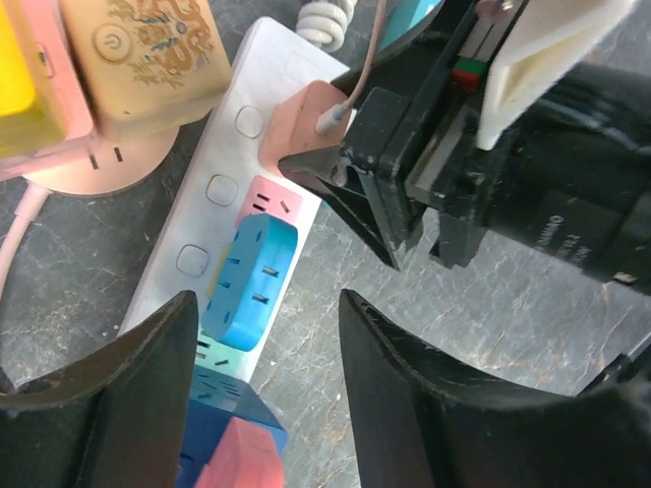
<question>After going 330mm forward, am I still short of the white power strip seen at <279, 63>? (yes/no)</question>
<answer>no</answer>
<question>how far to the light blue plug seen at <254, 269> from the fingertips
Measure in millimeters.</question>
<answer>49mm in a straight line.</answer>
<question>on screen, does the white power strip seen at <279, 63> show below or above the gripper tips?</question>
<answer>In the picture, the white power strip seen at <279, 63> is above the gripper tips.</answer>
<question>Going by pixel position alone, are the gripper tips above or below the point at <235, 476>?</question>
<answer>The gripper tips appear above the point at <235, 476> in the picture.</answer>
